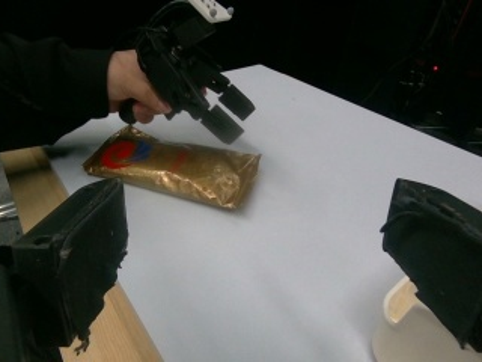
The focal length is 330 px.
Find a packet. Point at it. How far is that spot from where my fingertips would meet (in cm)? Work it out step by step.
Where the fingertips would meet: at (248, 199), depth ≈ 11.2 cm
Packet: at (202, 174), depth ≈ 36.1 cm
Ahead = object depth - fingertip depth = 36.1 - 11.2 = 24.9 cm
Right of the fingertips ≈ -3.1 cm
Down from the fingertips ≈ -1.4 cm
Straight-line distance = √(ahead² + right² + down²) = √(24.9² + (-3.1)² + (-1.4)²) = 25.1 cm
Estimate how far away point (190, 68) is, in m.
0.349
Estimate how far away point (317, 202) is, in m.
0.368
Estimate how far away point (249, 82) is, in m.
0.665
